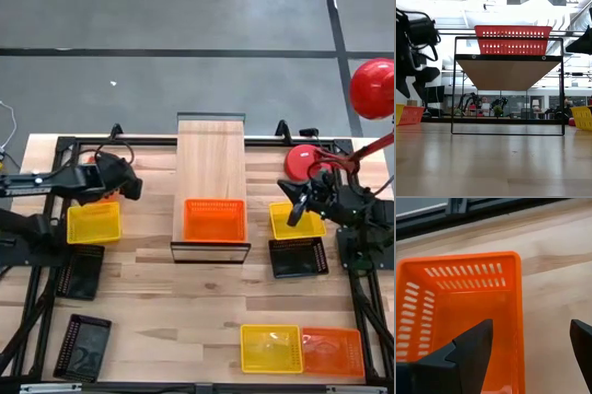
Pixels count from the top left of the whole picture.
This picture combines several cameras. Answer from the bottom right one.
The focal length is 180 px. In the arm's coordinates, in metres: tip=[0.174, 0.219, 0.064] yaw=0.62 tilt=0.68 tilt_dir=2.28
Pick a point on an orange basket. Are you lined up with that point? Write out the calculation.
Orange basket: pixel (455, 315)
Where the gripper would land, going straight down: (534, 340)
Error right in the image ≈ -0.088 m
Error up in the image ≈ 0.028 m
Image right, in the arm's axes = (cos(yaw), sin(yaw)) = (cos(0.62), sin(0.62)) = (0.814, 0.581)
Image up, in the arm's axes = (-sin(yaw), cos(yaw)) = (-0.581, 0.814)
Move = error right × image right + error up × image up = -0.088 × (0.814, 0.581) + 0.028 × (-0.581, 0.814) = (-0.088, -0.028) m
Goal = tip + move = (0.174, 0.219) + (-0.088, -0.028) = (0.086, 0.191) m
Distance to move = √((-0.088)² + (-0.028)²) = 0.092 m
Lined up (within 0.02 m)? 0.092 ≥ 0.02, so no
